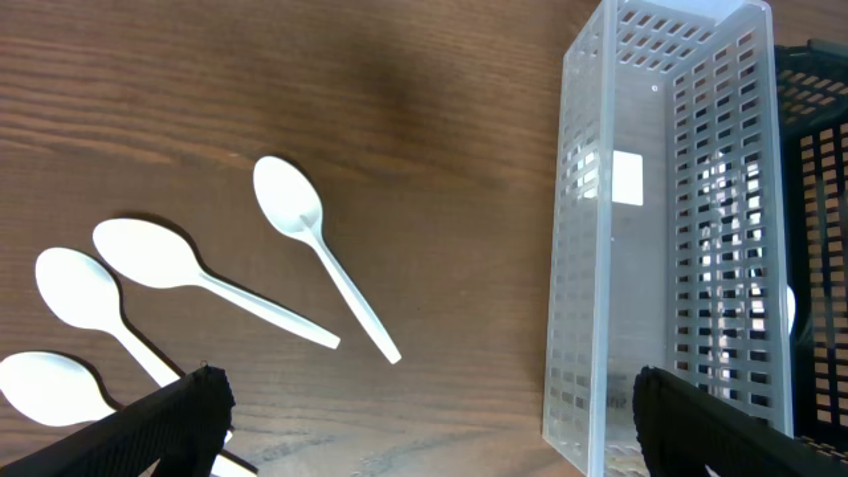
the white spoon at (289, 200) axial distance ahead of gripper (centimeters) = 21.4
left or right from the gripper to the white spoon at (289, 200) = left
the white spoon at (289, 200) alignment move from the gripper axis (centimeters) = 9.8 left and 3.7 down
